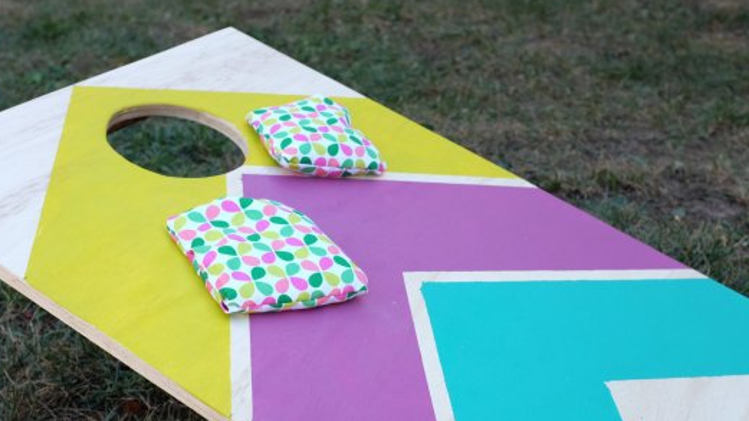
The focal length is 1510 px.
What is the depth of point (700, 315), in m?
1.313
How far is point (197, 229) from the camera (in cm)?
126.9
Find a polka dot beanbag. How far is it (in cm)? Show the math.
Position in the image: (265, 256)
Edges: (168, 226), (367, 289)
Size in the image = √((367 - 168)² + (289 - 226)²) = 209 px
True size ≈ 17.3 cm
Distance from the camera = focal length × true size / size in the image = 1510 × 17.3 / 209 = 125.0 cm
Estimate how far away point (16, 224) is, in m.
1.257
